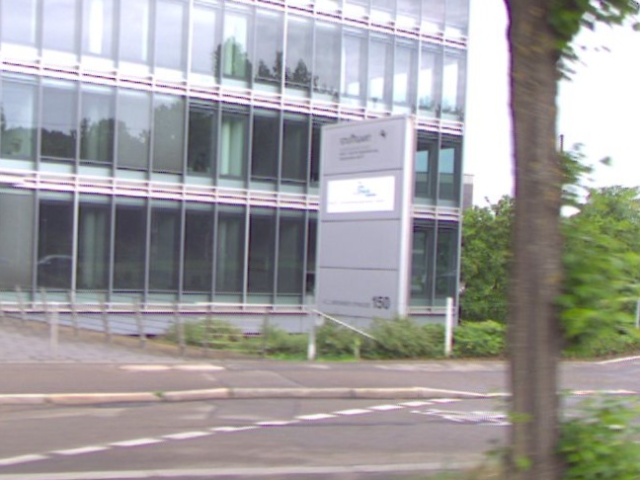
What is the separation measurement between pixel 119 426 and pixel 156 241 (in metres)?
25.8

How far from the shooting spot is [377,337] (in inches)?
678

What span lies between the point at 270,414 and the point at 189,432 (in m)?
1.60

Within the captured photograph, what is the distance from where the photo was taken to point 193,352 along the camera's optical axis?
16804 millimetres

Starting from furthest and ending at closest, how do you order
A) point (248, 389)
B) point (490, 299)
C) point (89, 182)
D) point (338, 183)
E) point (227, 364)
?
point (490, 299) > point (89, 182) > point (338, 183) > point (227, 364) > point (248, 389)

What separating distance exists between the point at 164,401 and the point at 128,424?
2.31m

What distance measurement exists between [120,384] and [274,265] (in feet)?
79.7

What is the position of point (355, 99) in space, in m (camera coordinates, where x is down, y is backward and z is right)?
(-5.30, -39.79, 1.18)

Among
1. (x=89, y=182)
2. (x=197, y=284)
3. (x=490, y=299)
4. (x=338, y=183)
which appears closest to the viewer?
(x=338, y=183)

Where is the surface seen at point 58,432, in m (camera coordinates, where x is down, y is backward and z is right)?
(1.83, -9.38, -2.57)

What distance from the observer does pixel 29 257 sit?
1184 inches

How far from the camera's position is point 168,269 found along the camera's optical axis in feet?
112

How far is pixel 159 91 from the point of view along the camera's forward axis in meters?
33.6

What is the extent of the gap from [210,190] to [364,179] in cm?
1404

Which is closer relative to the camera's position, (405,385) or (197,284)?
(405,385)

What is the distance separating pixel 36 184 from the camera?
1187 inches

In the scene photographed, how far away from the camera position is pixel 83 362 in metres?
14.6

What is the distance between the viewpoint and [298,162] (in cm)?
3796

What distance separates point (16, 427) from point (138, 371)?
178 inches

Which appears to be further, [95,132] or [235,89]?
[235,89]

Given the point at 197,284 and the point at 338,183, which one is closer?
the point at 338,183

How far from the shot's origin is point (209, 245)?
35091 millimetres

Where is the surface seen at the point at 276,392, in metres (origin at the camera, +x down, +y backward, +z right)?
(1.95, -13.11, -0.60)
